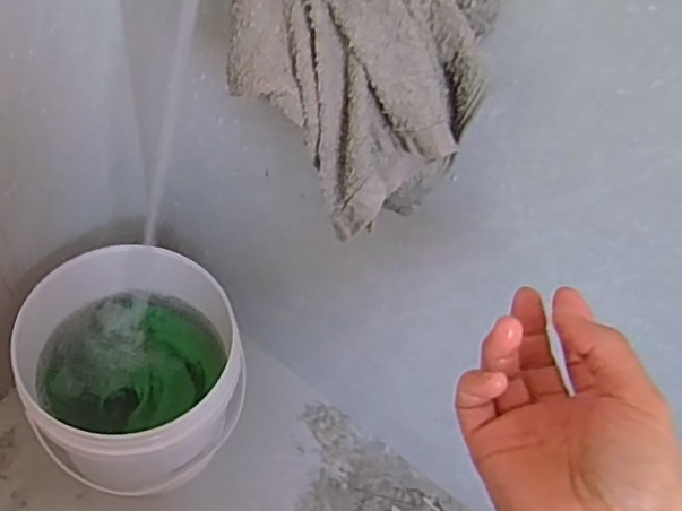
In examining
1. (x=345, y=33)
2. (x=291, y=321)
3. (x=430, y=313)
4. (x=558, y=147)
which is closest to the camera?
(x=345, y=33)

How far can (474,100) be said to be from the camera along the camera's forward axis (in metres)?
0.403

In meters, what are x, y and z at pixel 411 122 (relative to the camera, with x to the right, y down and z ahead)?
(0.033, -0.070, 0.384)

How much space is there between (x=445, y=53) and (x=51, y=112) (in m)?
0.374

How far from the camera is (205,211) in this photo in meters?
0.715

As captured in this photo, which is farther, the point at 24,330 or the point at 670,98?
the point at 24,330

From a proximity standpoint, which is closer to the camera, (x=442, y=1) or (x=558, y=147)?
(x=442, y=1)

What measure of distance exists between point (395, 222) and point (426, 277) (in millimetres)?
54

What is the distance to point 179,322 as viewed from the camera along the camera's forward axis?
70.4cm

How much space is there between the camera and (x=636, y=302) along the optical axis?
46.9cm

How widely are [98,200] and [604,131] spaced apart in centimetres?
50.3

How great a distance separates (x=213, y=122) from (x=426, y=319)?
0.257 metres

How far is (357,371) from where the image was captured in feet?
2.394

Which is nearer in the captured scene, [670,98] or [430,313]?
[670,98]

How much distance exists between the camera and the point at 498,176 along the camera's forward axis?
0.469m

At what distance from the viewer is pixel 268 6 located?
0.388 m

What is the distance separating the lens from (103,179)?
2.302 feet

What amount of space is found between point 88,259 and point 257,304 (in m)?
0.201

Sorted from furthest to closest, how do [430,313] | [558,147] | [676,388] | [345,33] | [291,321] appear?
[291,321], [430,313], [676,388], [558,147], [345,33]

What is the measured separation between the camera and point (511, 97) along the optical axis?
0.429 m

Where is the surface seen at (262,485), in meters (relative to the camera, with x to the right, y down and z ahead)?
(-0.088, 0.253, 0.725)

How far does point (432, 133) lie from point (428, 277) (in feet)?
0.667

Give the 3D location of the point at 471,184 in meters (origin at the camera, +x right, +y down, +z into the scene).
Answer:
(0.080, -0.045, 0.485)
